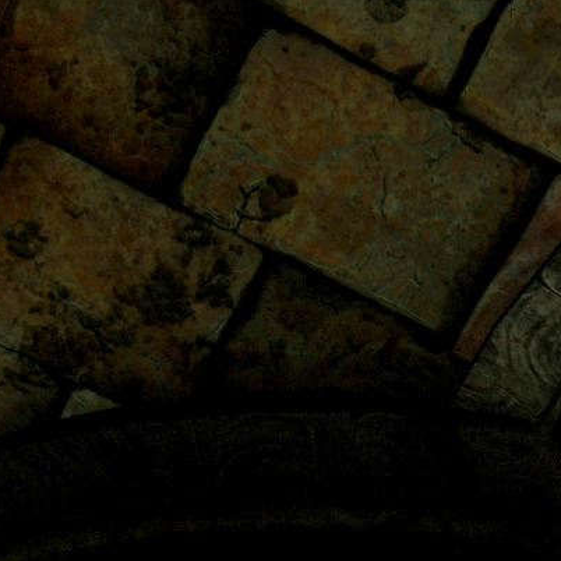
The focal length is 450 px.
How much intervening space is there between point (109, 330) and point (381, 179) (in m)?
1.00

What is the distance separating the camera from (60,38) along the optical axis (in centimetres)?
125

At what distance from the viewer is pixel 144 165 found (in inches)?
53.2

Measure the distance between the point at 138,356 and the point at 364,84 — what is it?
113 centimetres

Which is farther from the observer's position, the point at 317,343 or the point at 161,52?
the point at 317,343

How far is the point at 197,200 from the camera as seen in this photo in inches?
54.4

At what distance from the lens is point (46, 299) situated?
4.73 feet

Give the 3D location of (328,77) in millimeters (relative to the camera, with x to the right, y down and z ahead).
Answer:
(148, -628, 1305)

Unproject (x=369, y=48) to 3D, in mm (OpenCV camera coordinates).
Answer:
(271, -714, 1288)

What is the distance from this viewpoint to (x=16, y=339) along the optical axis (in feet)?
4.82

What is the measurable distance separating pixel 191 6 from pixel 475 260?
1.19m

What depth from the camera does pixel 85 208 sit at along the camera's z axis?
1377mm

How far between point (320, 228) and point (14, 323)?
3.38ft

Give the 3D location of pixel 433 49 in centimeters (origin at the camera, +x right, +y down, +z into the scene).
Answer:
(47, -71, 129)

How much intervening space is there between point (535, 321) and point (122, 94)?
1.49 meters

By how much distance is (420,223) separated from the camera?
142cm

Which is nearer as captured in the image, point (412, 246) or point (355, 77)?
point (355, 77)

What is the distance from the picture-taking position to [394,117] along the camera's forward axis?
1.34m

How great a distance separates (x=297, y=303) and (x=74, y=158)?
2.75 feet

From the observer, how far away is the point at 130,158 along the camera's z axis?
1344mm
